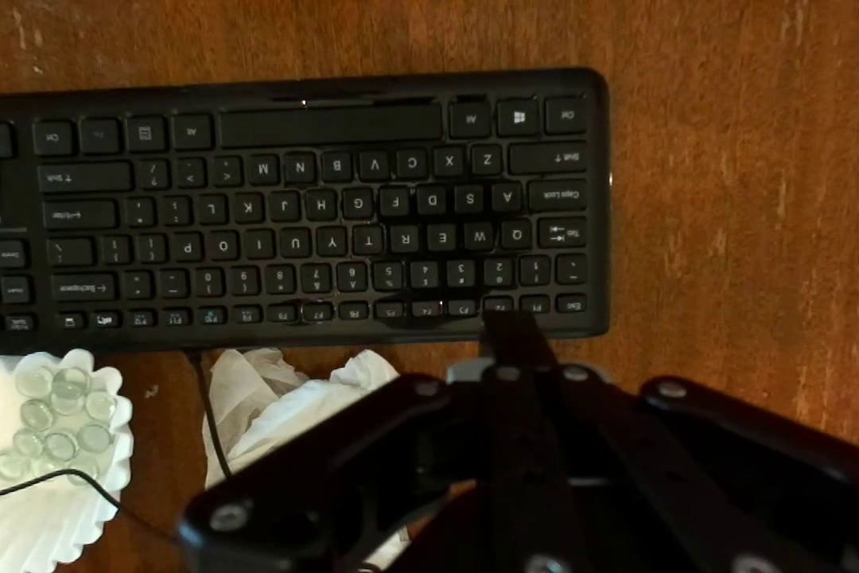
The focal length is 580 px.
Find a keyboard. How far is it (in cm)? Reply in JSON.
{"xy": [353, 209], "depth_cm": 29.6}
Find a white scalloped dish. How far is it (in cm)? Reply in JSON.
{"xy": [25, 532], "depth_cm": 31.2}
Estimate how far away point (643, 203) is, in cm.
31.3
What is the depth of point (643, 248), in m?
0.319
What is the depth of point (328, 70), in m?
0.302
